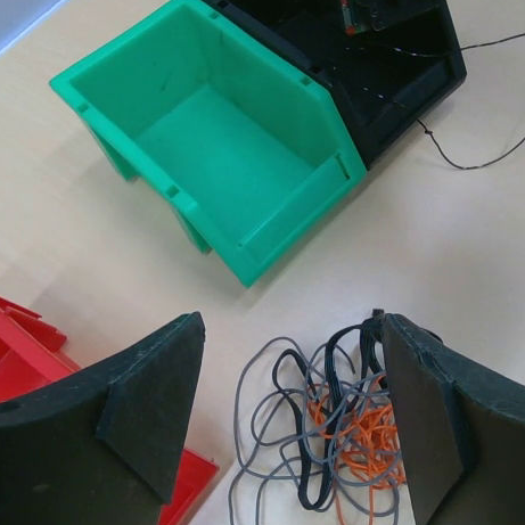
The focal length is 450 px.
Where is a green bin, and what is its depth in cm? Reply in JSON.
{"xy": [194, 109], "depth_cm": 37.5}
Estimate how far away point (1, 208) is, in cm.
34.6
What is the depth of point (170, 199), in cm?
25.5
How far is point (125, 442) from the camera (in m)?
0.088
